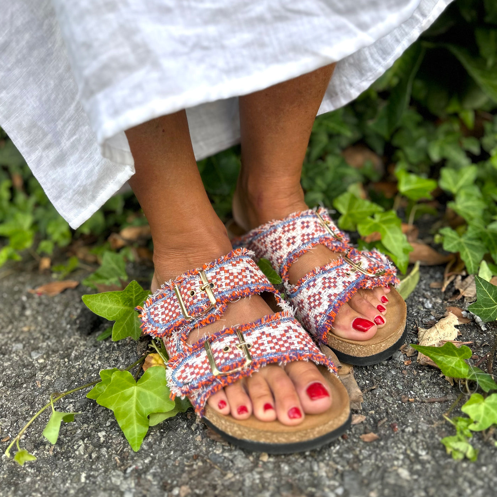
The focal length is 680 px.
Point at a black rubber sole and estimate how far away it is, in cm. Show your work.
Position in the image: (283, 446)
Edge pixels: (207, 425), (350, 426)
Apparent size = √((350 - 207)² + (426 - 425)²) = 143 px
True size ≈ 8.9 cm
Depth = focal length × true size / apparent size = 680 × 8.9 / 143 = 42.3 cm
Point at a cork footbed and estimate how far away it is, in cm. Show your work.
Position in the image: (284, 433)
Edge pixels: (222, 436), (350, 414)
Apparent size = √((350 - 222)² + (436 - 414)²) = 130 px
True size ≈ 8.0 cm
Depth = focal length × true size / apparent size = 680 × 8.0 / 130 = 41.8 cm
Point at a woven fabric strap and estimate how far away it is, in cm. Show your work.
Position in the image: (234, 356)
Edge pixels: (167, 375), (310, 336)
Apparent size = √((310 - 167)² + (375 - 336)²) = 148 px
True size ≈ 9.8 cm
Depth = focal length × true size / apparent size = 680 × 9.8 / 148 = 45.0 cm
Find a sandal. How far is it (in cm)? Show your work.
Position in the image: (237, 353)
Edge pixels: (173, 279), (319, 445)
Apparent size = √((319 - 173)² + (445 - 279)²) = 221 px
True size ≈ 14.7 cm
Depth = focal length × true size / apparent size = 680 × 14.7 / 221 = 45.2 cm
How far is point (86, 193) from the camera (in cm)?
46.8
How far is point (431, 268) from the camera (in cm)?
60.9
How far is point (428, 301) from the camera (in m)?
0.556
